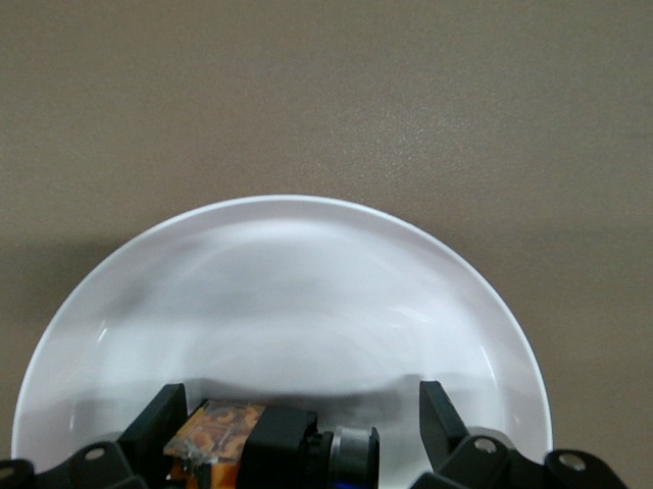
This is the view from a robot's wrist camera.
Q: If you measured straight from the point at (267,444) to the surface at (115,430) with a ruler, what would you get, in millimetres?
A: It comes to 69 millimeters.
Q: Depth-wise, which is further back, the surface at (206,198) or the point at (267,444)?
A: It would be the surface at (206,198).
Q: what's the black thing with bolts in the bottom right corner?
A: A gripper finger
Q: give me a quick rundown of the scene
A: A shiny white round dish sits on a plain tan-brown surface, with its lower part cut off by the frame. Black gripper fingers come in at the bottom left and right. Between them is an orange and black item with a clear, crinkly wrapping and a grey ring.
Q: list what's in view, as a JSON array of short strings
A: ["white plate", "black gripper fingers", "orange and black item with clear wrapping", "tan-brown surface"]
